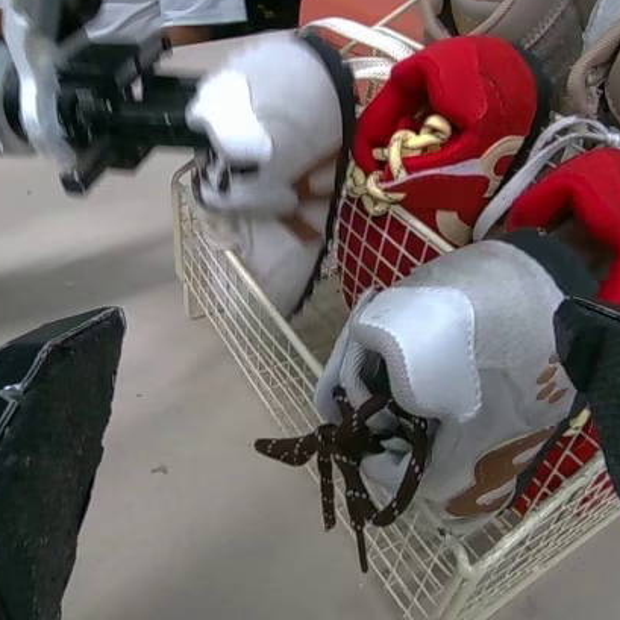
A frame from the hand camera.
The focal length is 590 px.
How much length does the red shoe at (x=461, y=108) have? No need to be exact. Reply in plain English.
The longest visible dimension of the red shoe at (x=461, y=108) is 14 cm.

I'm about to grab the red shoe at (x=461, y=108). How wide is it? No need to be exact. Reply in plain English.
The width across the red shoe at (x=461, y=108) works out to 6 cm.

